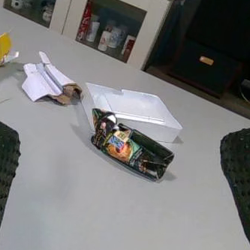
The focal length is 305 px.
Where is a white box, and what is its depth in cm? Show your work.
Position in the image: (134, 109)
Edge pixels: (81, 99), (181, 126)
Span in pixels = sqrt((181 - 81)**2 + (126 - 99)**2) = 104 px
True span ~ 16.3 cm
Distance from the camera = focal length * true span / span in pixels = 305 * 16.3 / 104 = 47.8 cm
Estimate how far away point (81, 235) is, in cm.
27.2
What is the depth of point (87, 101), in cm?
47.5
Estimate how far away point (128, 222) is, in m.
0.304
